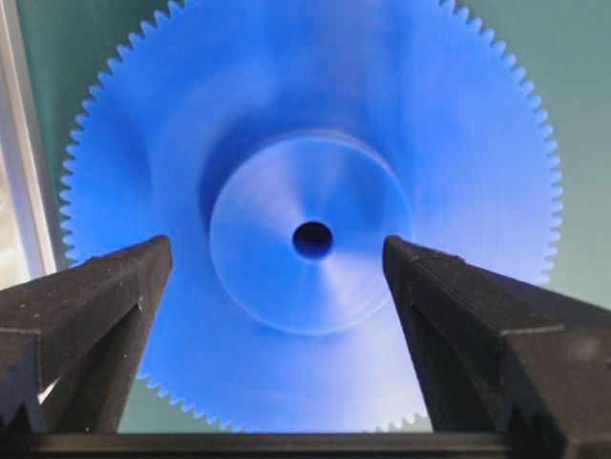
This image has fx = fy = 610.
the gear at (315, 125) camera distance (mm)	183
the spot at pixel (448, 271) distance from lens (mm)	128
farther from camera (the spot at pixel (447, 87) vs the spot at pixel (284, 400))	spot at pixel (284, 400)
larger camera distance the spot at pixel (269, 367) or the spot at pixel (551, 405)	spot at pixel (269, 367)
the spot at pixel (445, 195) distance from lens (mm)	190
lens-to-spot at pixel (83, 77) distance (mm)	186
